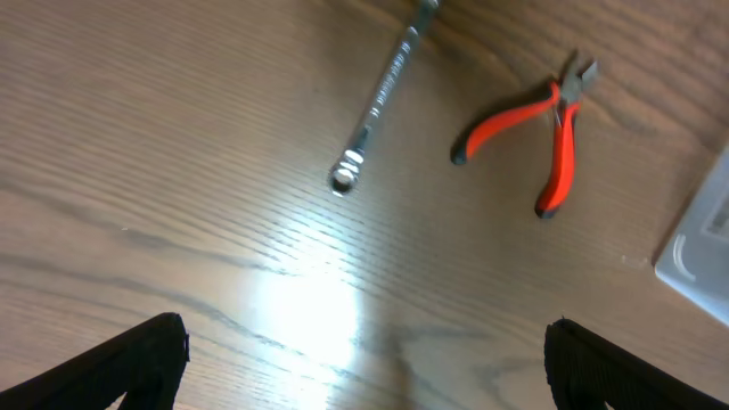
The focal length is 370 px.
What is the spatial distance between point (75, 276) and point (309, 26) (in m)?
0.256

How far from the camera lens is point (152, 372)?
0.268 ft

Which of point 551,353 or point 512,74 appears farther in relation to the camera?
point 512,74

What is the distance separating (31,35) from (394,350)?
337mm

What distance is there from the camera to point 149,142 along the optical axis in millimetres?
257

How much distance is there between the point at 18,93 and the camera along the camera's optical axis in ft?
0.814

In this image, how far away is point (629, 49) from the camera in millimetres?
244

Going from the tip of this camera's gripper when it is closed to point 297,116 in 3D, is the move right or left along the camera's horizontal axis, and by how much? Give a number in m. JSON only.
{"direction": "left", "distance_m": 0.046}

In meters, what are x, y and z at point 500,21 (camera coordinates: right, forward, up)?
(0.087, 0.239, 0.120)

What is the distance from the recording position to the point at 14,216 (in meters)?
0.269

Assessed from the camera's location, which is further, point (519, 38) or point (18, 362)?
point (18, 362)

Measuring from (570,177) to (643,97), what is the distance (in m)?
0.074

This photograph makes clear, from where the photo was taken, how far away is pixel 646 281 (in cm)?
28.6

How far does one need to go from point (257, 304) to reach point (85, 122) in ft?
0.580

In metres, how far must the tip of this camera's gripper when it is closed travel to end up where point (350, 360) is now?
0.226

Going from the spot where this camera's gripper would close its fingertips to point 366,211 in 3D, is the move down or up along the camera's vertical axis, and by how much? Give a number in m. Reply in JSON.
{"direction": "up", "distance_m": 0.030}

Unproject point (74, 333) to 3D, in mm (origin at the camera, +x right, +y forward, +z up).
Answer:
(-234, 293, -102)

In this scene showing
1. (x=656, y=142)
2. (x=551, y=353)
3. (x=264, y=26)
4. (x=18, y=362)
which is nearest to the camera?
(x=551, y=353)

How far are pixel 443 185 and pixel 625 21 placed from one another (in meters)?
0.159

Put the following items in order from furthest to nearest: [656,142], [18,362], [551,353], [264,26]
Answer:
[18,362], [656,142], [264,26], [551,353]

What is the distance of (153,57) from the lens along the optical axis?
0.243 meters

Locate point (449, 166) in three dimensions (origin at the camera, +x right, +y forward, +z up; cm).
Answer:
(5.8, 26.2, 2.8)

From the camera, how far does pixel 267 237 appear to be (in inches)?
10.80

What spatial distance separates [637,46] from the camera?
244 millimetres

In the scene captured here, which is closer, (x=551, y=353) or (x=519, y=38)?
(x=551, y=353)

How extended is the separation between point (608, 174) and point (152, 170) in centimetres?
32.7

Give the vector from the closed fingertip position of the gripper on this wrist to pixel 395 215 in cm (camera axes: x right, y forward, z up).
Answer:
(2.2, 17.6, 2.7)
